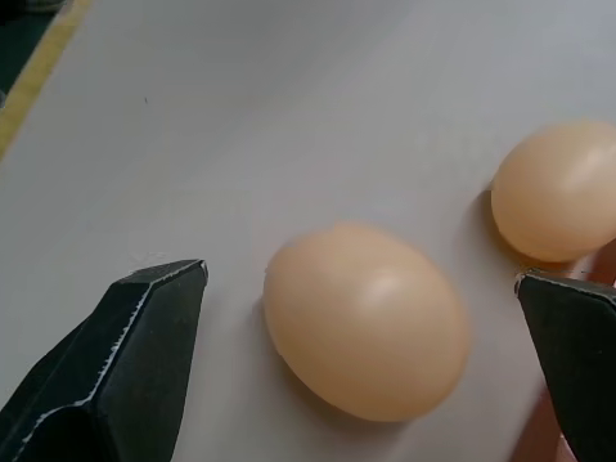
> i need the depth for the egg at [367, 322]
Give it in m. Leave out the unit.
0.100
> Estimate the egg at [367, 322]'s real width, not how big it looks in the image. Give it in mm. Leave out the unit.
46
